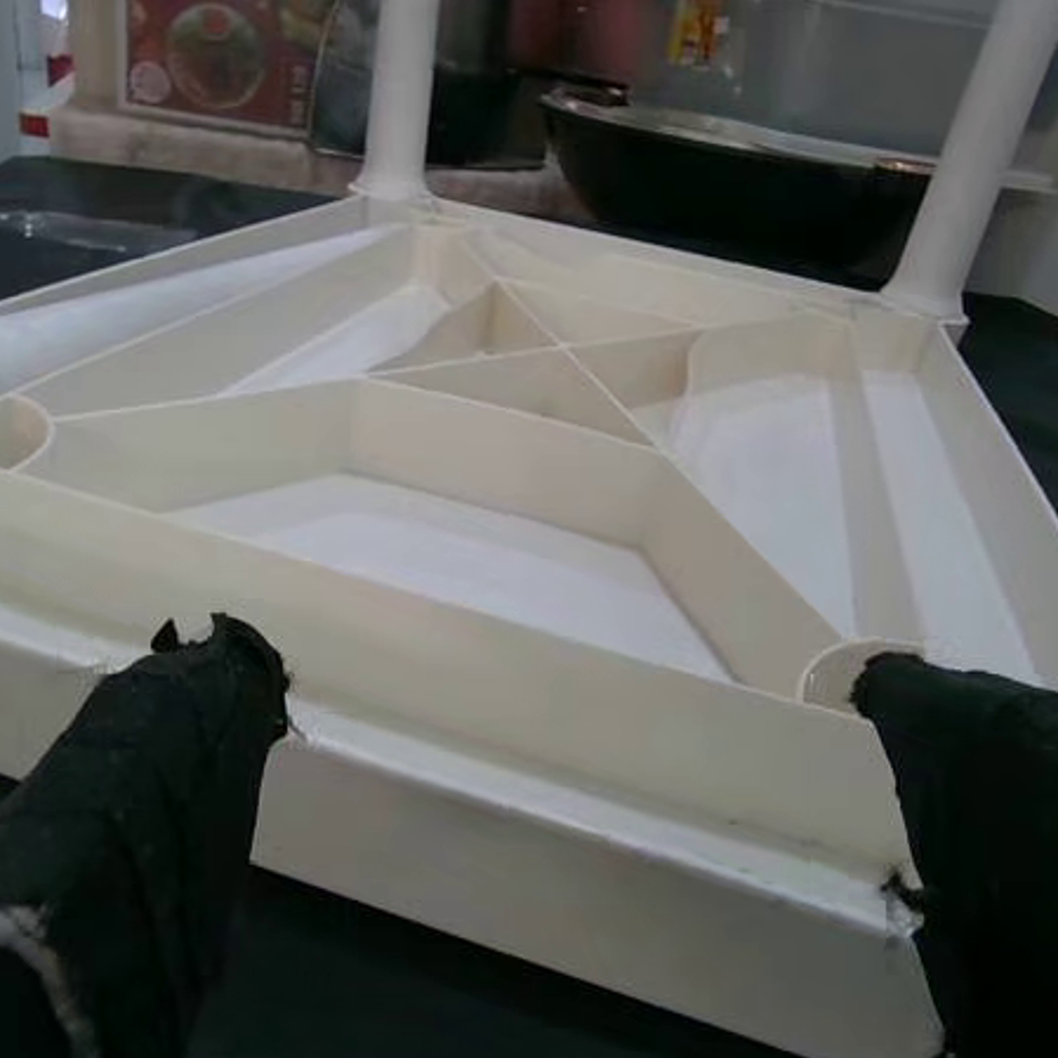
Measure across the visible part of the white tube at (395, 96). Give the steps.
True span ≈ 3.4 cm
Opposite edges: (371, 95), (430, 99)
Span in the image = sqrt((430 - 371)^2 + (99 - 95)^2) = 59 px
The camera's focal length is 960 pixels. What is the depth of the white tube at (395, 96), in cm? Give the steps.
Distance = focal length * true span / span in the image = 960 * 3.4 / 59 = 55.3 cm
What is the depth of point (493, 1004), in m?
0.148
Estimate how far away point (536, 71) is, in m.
0.992
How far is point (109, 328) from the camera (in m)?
0.285
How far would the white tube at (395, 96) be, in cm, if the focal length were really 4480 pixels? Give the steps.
Distance = focal length * true span / span in the image = 4480 * 3.4 / 59 = 258.2 cm
